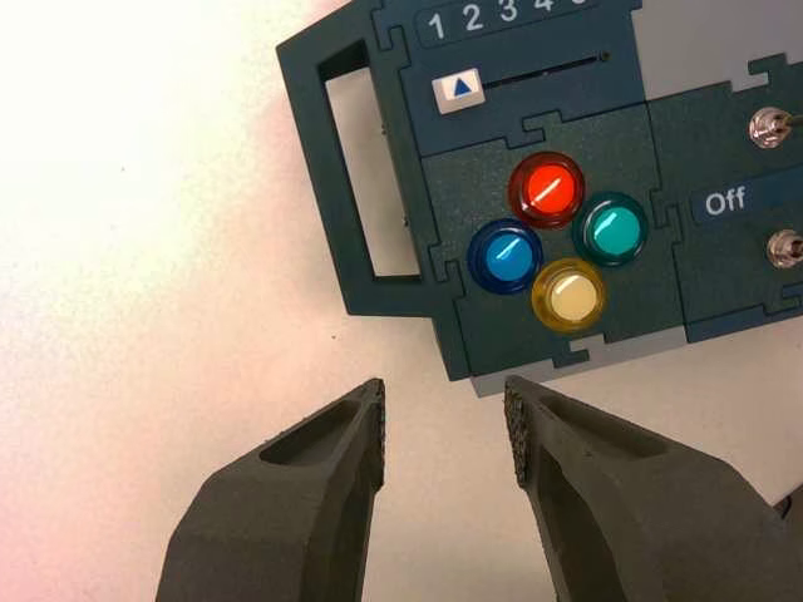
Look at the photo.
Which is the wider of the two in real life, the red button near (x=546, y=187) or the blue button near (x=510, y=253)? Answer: The red button
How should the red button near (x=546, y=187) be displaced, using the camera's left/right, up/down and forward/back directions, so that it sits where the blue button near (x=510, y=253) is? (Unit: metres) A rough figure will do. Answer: Left by 0.01 m, then down by 0.03 m, then forward by 0.00 m
